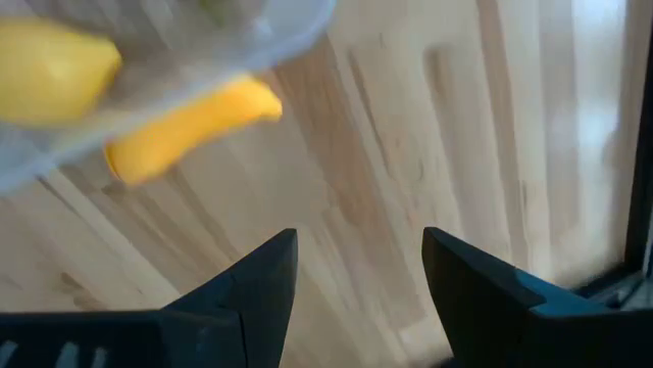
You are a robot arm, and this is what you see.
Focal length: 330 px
**Tell me the distance between the camera and the spot at pixel (354, 112). Use cm.**
21.9 cm

**If I drew a straight line from the spot at pixel (601, 53) to the spot at pixel (354, 112), how long would it be in cm?**
20.4 cm

**Compute the norm of the vector from the spot at pixel (566, 96) to the spot at pixel (432, 255). Use cm.**
24.8 cm

**So how far is the spot at pixel (523, 128) from the spot at pixel (537, 139) in cm?**
2.0 cm

**Compute the depth of the spot at pixel (432, 255) in camera coordinates. Use cm.**
9.7 cm

**Quick one: depth of the spot at pixel (537, 139) in cm?**
27.4 cm

